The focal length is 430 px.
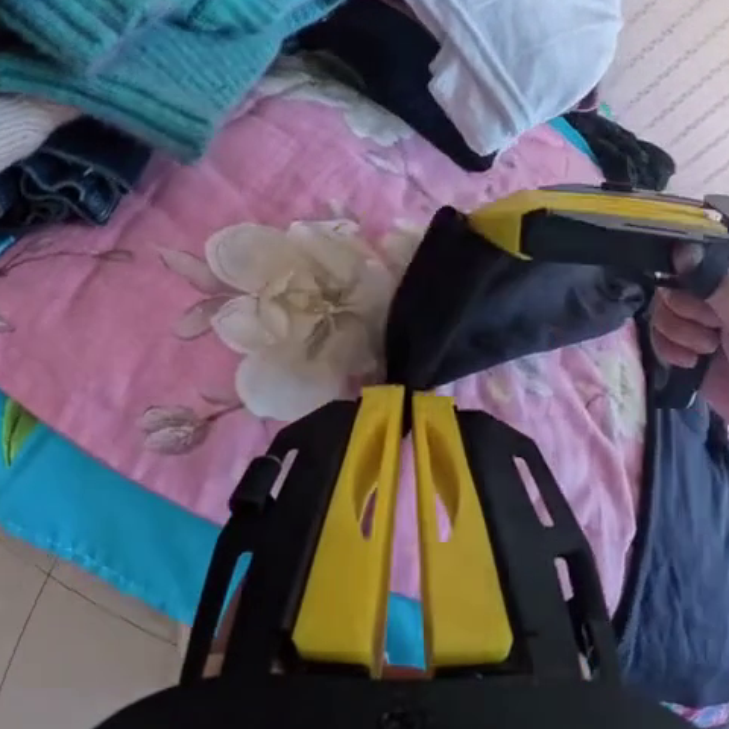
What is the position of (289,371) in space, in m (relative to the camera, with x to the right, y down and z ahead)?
(-0.037, 0.003, 0.210)

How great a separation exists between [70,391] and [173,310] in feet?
0.197

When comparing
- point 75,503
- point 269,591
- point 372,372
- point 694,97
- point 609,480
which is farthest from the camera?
point 694,97

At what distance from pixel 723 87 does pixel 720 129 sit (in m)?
0.216

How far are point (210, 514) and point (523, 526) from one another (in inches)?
5.67

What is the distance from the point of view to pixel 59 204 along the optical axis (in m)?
0.167

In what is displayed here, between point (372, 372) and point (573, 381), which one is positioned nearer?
point (372, 372)

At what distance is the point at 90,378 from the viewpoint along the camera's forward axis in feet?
0.551

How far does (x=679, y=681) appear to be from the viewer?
0.902ft

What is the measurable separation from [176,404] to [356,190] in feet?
0.616

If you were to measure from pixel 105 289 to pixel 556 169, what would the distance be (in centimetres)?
57.8

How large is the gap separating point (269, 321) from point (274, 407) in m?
0.045

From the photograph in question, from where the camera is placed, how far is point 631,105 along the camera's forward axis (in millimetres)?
1497

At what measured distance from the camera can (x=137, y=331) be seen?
0.183 metres

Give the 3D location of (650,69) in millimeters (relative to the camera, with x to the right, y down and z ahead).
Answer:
(1209, -1343, 1344)

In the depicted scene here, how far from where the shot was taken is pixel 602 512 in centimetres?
27.8

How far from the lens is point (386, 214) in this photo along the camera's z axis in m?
0.288

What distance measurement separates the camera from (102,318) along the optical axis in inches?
6.96

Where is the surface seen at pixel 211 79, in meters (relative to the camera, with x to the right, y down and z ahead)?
(-0.080, -0.141, 0.181)

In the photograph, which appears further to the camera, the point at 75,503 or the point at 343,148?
the point at 343,148

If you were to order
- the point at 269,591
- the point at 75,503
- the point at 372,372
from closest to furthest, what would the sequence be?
the point at 269,591
the point at 75,503
the point at 372,372

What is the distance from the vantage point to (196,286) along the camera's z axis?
7.99 inches
